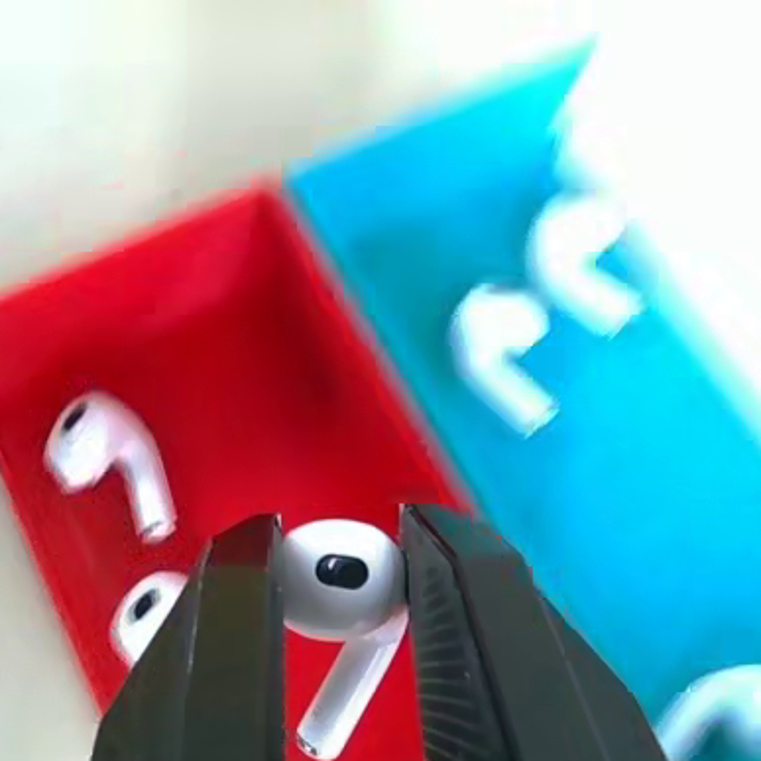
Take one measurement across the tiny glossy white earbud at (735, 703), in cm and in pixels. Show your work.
Real span: about 1.9 cm
Edge pixels: (732, 668), (739, 750)
Apparent span = sqrt((739 - 732)^2 + (750 - 668)^2) = 82 px
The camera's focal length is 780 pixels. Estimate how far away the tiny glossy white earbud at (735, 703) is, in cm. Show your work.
Depth = focal length * real span / apparent span = 780 * 1.9 / 82 = 18.1 cm
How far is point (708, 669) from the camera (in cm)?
18.4
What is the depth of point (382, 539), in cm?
9.9
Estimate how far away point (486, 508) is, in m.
0.196
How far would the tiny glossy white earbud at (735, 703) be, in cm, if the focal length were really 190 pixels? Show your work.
Depth = focal length * real span / apparent span = 190 * 1.9 / 82 = 4.4 cm
